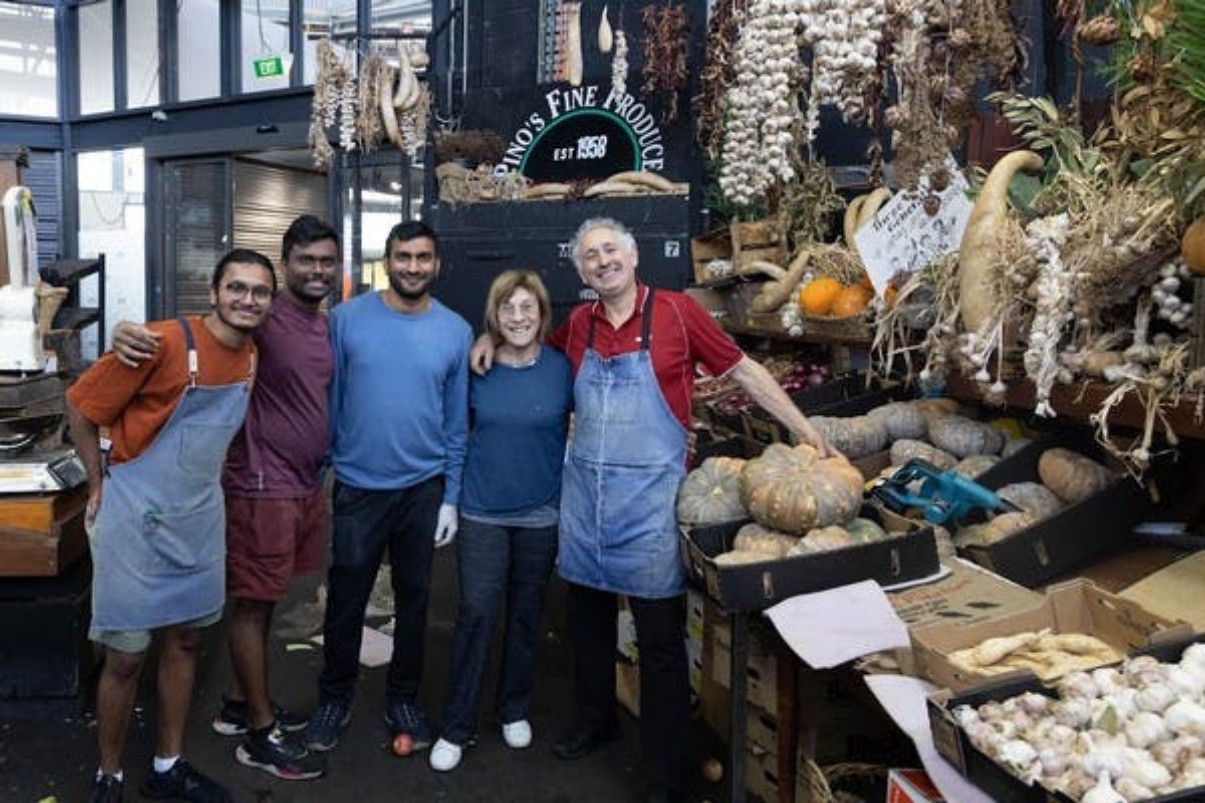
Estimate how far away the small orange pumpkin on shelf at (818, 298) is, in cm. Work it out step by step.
Endpoints: (798, 293), (840, 293)
Actual size ≈ 18.3 cm
Size in the image = 840 - 798 = 42 px
Focal length ≈ 1040 px
Depth = focal length * actual size / size in the image = 1040 * 18.3 / 42 = 453.1 cm
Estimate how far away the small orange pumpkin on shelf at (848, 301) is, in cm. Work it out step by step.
Endpoints: (832, 302), (871, 301)
Actual size ≈ 16.3 cm
Size in the image = sqrt((871 - 832)^2 + (302 - 301)^2) = 39 px
Depth = focal length * actual size / size in the image = 1040 * 16.3 / 39 = 434.7 cm
